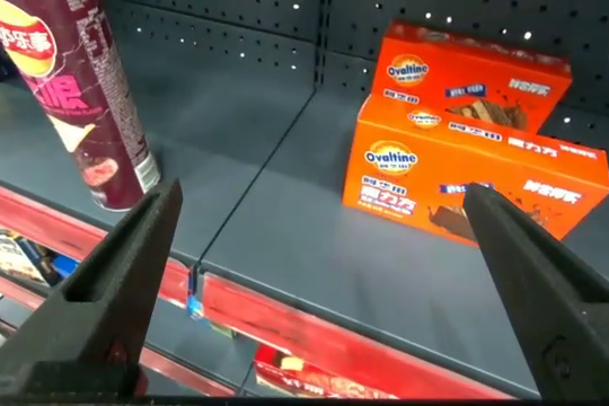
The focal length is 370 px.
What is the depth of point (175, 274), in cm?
30.8
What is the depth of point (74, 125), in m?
0.262
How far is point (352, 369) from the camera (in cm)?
28.4
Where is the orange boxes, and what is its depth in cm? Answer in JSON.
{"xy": [470, 169], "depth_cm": 27.3}
